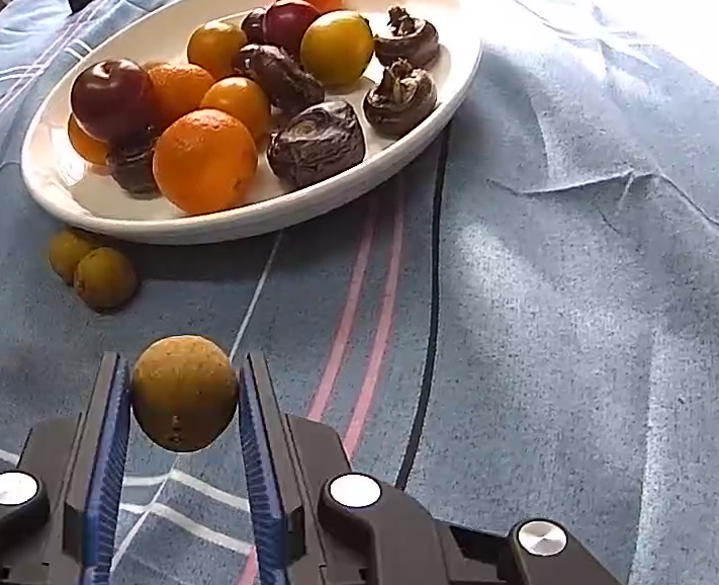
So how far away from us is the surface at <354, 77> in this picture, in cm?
31.4cm
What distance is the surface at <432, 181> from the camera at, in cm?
26.0cm
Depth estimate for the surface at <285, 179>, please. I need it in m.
0.265m
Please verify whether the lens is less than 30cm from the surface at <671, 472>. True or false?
true
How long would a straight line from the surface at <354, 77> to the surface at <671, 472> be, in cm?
24.2cm
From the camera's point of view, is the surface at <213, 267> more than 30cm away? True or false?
false
